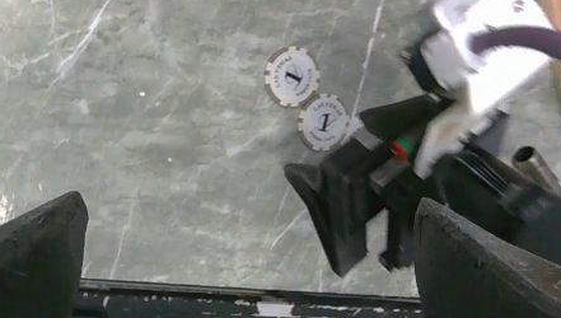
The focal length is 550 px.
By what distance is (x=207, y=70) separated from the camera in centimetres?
34.1

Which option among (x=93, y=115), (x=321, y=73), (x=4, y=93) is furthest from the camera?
(x=321, y=73)

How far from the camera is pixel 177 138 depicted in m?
0.342

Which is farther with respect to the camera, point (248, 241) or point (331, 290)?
point (331, 290)

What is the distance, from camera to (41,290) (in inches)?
4.66

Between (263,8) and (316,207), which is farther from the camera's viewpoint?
(263,8)

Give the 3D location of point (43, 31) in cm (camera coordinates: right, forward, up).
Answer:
(-13.0, 29.6, 7.0)

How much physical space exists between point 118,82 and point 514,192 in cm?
22.0

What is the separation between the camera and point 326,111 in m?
0.380

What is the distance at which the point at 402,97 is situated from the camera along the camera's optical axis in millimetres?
408

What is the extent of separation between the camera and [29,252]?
0.368 ft

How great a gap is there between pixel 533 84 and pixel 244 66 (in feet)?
0.862

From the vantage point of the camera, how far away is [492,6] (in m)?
0.203

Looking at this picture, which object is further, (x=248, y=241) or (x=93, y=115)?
(x=248, y=241)

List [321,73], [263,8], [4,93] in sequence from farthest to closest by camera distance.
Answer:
1. [321,73]
2. [263,8]
3. [4,93]

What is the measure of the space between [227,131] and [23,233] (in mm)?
247

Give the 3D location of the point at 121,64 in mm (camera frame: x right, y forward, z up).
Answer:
(-93, 317, 55)

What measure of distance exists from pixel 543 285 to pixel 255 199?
0.292 meters

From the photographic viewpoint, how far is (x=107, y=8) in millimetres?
307

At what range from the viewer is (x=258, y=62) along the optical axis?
0.354 m

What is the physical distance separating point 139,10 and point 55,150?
9.4cm

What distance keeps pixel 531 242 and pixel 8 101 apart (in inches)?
10.44

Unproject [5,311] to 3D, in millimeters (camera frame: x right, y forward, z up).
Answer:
(-52, 103, -28)
